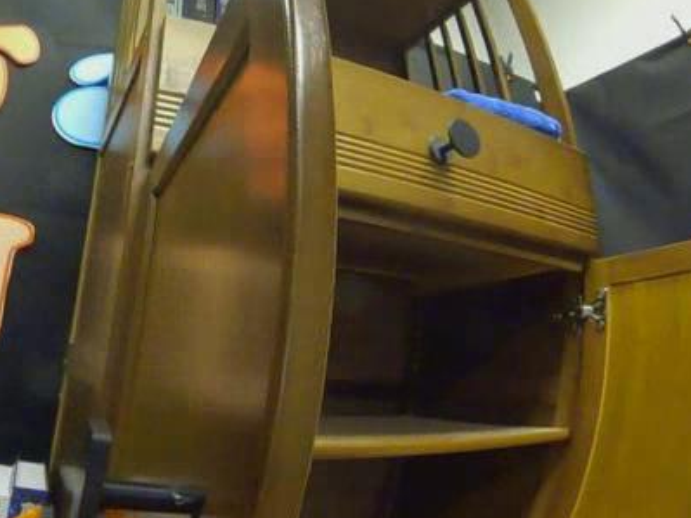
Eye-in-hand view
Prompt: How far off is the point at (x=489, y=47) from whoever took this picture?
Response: 0.865 metres

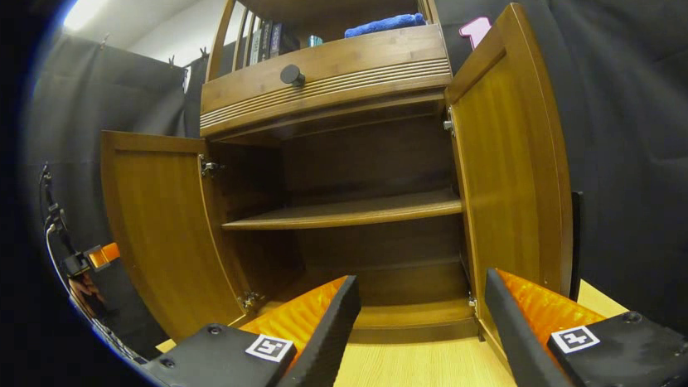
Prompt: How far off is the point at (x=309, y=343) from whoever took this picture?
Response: 0.088 metres

